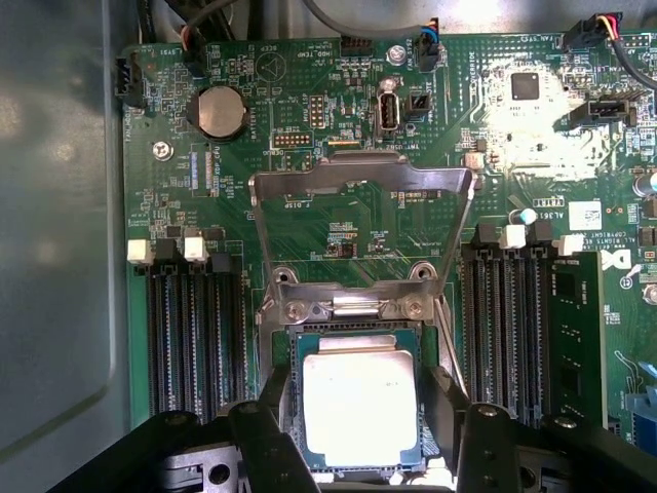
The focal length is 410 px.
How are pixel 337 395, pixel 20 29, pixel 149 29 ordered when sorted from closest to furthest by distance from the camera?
pixel 20 29
pixel 337 395
pixel 149 29

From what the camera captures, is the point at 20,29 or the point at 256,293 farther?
the point at 256,293

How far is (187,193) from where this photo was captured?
0.533 feet

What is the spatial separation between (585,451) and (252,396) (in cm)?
11.3

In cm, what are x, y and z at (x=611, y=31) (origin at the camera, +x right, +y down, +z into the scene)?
(10.3, -8.0, 14.5)

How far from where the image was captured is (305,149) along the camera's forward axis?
163 mm

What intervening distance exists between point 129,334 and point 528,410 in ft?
0.526

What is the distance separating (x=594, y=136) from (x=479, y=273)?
0.244 ft

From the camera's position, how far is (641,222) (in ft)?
0.533

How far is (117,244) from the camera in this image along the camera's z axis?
15.8cm

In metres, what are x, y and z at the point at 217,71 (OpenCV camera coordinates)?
(-0.045, -0.073, 0.163)

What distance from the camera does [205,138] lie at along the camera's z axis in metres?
0.162

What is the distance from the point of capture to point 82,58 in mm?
141

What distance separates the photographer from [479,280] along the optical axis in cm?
15.8

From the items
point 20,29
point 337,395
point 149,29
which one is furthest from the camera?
point 149,29

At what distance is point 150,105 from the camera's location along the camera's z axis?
0.533 feet

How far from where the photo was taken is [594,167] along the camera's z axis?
0.533ft

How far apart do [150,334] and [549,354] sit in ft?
0.515

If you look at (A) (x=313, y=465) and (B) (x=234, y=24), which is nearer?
(A) (x=313, y=465)

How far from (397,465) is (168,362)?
9.8 cm

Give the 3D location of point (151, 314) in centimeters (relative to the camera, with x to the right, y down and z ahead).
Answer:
(-6.9, 2.5, 15.8)

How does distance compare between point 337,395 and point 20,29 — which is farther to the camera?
point 337,395
